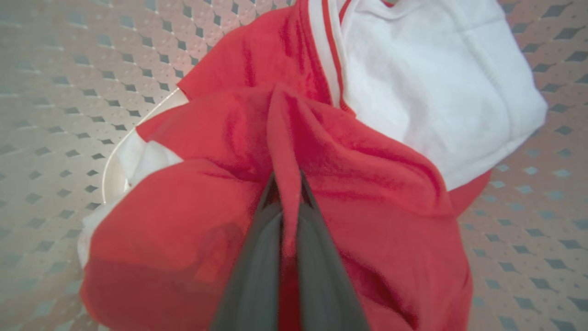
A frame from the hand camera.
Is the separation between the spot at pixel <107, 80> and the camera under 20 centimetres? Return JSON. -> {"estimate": true}
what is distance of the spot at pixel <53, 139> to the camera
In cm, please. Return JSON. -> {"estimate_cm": 10.6}
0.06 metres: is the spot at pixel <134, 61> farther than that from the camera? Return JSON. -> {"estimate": true}
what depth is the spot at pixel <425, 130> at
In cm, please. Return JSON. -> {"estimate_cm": 11.6}
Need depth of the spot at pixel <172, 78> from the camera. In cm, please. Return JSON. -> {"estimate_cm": 14.3}
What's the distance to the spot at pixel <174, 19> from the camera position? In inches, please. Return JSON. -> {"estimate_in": 4.4}
